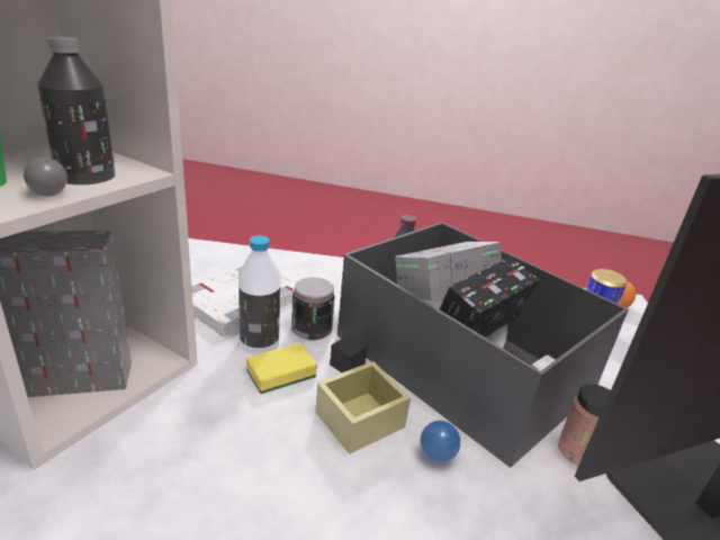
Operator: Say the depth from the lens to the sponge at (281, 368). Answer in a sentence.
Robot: From where the picture was taken, the sponge at (281, 368) is about 83.5 cm away.
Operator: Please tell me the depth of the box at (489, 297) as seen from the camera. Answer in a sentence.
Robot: The depth of the box at (489, 297) is 79.6 cm.
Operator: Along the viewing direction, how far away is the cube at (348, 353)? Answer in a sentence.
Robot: Seen from the camera, the cube at (348, 353) lies at a depth of 85.8 cm.
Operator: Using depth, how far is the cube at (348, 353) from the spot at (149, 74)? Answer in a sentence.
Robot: A string stretched from the cube at (348, 353) to the spot at (149, 74) would measure 49.5 cm.
